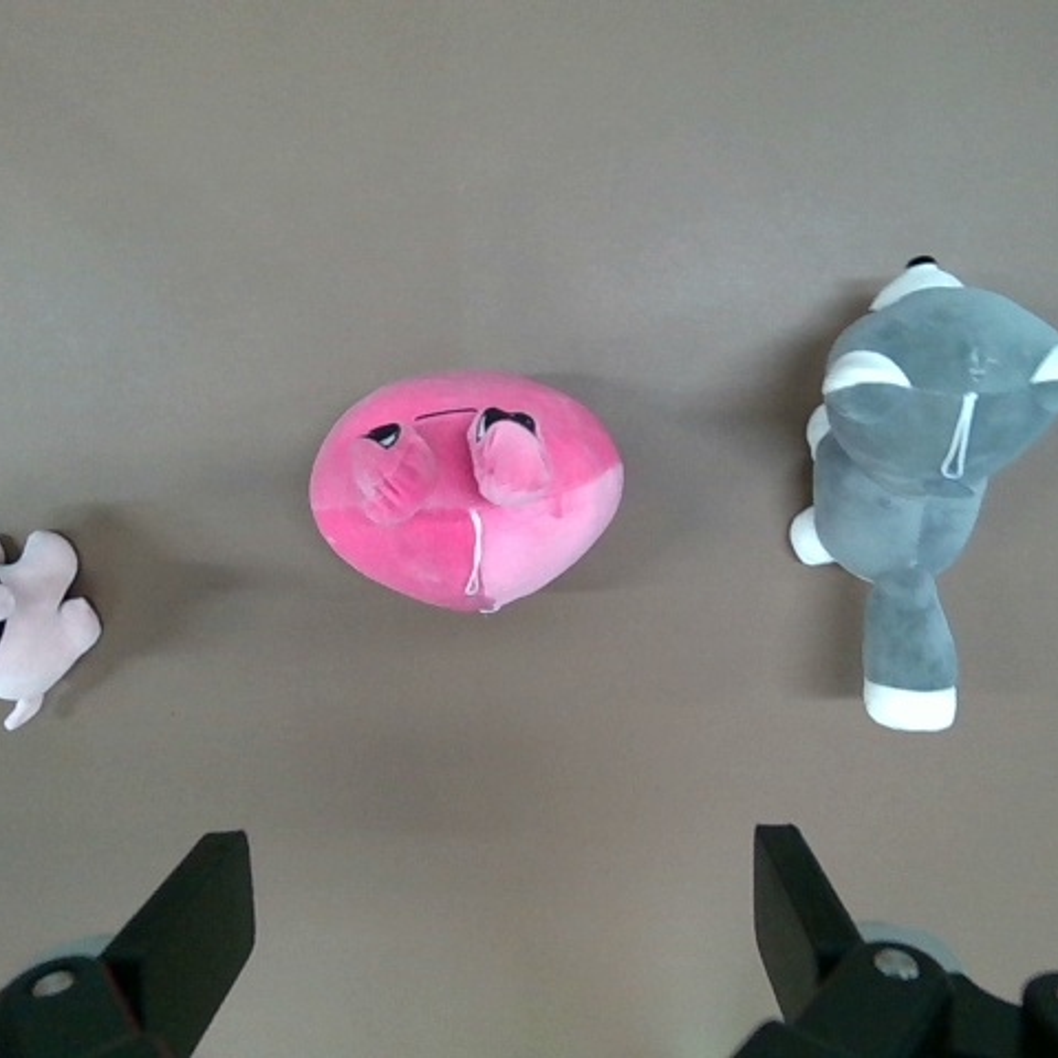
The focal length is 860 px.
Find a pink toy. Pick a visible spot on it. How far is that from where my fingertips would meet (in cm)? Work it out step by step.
Where the fingertips would meet: at (504, 843), depth ≈ 16.4 cm
Pink toy: at (463, 486), depth ≈ 44.7 cm
Ahead = object depth − fingertip depth = 44.7 − 16.4 = 28.3 cm
Right of the fingertips ≈ -4.0 cm
Down from the fingertips ≈ -8.4 cm
Total distance = √(ahead² + right² + down²) = √(28.3² + (-4.0)² + (-8.4)²) = 29.8 cm
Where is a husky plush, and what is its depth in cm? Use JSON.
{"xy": [944, 384], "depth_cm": 42.0}
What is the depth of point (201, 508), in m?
0.625
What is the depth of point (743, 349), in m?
0.575
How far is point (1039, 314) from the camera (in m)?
0.556
